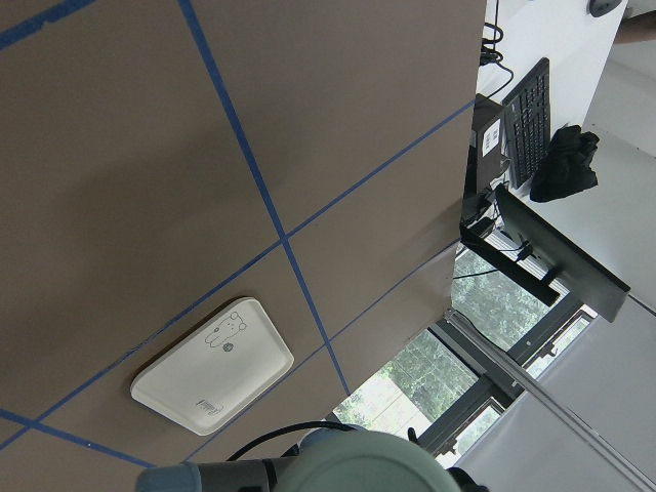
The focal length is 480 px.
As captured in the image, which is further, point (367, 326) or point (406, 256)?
point (367, 326)

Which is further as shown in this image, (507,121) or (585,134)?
(585,134)

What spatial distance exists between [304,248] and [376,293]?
1.100 ft

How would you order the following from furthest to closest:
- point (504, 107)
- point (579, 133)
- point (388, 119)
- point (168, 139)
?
point (579, 133)
point (504, 107)
point (388, 119)
point (168, 139)

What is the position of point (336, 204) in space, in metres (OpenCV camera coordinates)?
(0.013, -0.066, 0.722)

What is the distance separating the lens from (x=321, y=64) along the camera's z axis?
0.533 meters

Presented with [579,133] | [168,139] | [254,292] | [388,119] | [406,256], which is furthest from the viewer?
[579,133]

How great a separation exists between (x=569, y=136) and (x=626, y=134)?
38.62 inches

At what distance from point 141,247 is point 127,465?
0.485 metres

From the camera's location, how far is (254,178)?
578 mm

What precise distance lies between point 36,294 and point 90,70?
0.240m

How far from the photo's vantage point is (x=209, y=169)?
1.723 feet

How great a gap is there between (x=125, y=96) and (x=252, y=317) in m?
0.428

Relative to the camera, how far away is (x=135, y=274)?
1.811 ft

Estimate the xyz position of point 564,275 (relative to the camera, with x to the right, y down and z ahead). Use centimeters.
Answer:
(56.1, 6.5, 112.8)

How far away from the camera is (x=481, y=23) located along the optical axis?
26.50 inches

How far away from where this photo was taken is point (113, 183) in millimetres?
461

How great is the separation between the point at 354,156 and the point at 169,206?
274 mm

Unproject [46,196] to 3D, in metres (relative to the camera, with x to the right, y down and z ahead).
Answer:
(-0.252, -0.046, 0.426)

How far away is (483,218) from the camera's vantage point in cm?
134.7

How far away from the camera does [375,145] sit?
2.271 ft

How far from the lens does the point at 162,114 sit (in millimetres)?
448

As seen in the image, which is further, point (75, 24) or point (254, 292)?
point (254, 292)
